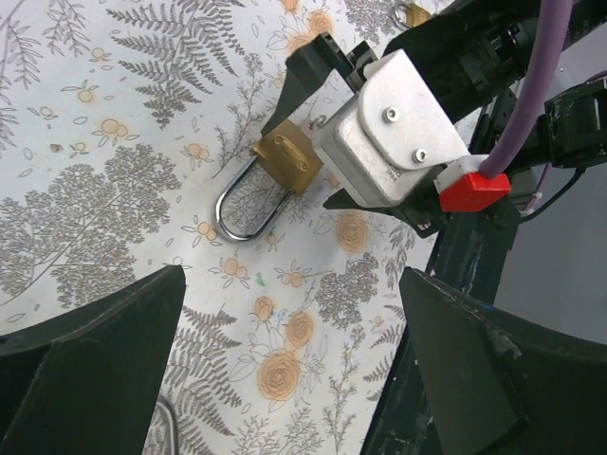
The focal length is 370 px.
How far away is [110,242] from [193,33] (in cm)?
17.7

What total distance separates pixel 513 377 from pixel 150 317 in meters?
0.099

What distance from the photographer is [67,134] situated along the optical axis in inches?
9.50

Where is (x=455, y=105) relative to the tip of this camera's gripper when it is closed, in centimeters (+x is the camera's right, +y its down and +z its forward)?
(9.0, -8.7, 5.5)

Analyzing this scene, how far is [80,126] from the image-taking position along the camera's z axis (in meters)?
0.245

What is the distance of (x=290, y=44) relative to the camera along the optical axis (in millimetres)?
345

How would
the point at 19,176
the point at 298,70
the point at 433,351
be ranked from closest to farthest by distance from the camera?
the point at 433,351, the point at 298,70, the point at 19,176

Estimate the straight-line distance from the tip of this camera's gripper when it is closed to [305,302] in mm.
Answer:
181

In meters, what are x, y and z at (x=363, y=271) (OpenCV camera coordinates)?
(0.066, 0.040, 0.363)

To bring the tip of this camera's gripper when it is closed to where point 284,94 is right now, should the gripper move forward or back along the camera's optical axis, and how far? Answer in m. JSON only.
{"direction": "forward", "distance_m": 0.089}

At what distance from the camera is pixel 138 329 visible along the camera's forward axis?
109 mm

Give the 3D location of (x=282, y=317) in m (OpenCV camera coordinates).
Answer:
(-0.012, 0.072, 0.311)

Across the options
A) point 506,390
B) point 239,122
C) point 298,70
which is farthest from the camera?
point 239,122

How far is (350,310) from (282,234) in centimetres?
10.0

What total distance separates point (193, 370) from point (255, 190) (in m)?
0.147

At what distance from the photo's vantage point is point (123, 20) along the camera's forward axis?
0.267 m

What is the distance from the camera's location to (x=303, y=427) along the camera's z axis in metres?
0.310

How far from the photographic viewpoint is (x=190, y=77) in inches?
11.41

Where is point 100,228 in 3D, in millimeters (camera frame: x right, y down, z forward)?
(-130, -1, 246)

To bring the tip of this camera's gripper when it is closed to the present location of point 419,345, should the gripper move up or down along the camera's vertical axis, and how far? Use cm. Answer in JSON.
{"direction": "down", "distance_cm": 2.2}

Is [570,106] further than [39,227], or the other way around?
[570,106]

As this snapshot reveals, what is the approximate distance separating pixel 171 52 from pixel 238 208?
0.425 ft

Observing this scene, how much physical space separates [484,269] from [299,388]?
294 millimetres

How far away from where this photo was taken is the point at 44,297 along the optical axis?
226 millimetres

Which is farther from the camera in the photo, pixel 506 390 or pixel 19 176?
pixel 19 176

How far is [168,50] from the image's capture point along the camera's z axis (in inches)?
11.13

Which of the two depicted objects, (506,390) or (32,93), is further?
(32,93)
